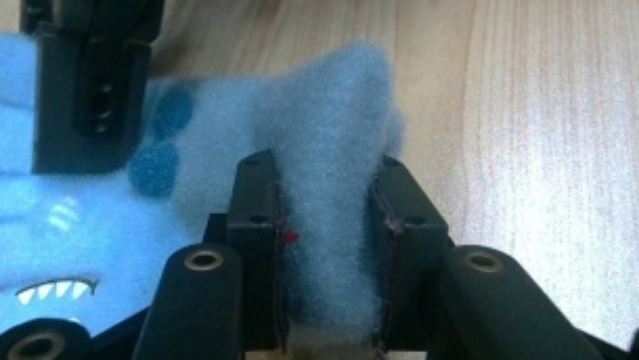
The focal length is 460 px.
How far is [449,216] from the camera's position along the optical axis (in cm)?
11.8

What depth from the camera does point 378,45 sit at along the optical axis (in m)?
0.143

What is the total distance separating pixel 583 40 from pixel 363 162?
3.54 inches

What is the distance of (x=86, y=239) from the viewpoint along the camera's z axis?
9.7 cm

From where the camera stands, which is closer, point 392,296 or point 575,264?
point 392,296

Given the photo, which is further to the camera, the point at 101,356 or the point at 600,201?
the point at 600,201

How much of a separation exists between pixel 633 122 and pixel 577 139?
0.015 m

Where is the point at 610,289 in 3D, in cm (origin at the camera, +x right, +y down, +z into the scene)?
(6.4, 2.4, 10.7)

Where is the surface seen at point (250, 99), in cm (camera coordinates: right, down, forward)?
(-1.6, -1.8, 10.3)

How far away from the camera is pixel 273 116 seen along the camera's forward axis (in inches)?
3.78

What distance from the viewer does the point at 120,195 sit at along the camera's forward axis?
9.8 centimetres

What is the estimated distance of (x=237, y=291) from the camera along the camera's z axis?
0.063 meters

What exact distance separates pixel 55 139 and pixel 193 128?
29mm

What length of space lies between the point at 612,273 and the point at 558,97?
0.159ft

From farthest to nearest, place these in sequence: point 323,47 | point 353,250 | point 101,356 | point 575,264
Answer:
point 323,47 > point 575,264 > point 353,250 > point 101,356

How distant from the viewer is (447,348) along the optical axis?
0.228 feet

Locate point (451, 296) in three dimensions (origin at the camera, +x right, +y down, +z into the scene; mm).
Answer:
(19, 17, 68)

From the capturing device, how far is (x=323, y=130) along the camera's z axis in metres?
0.087

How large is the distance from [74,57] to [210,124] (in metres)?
0.030

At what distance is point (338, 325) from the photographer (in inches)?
3.04

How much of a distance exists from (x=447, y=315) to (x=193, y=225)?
52mm

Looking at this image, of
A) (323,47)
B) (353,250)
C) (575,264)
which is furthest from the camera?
(323,47)
